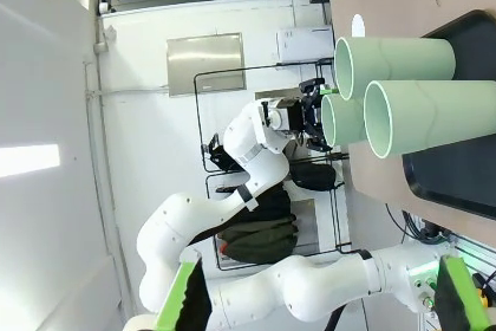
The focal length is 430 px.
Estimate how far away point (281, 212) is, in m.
4.062
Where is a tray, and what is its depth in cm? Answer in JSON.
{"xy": [475, 175], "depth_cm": 56.9}
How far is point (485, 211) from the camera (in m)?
0.533
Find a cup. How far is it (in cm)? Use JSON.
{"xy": [411, 116], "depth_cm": 43.4}
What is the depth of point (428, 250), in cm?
98.9
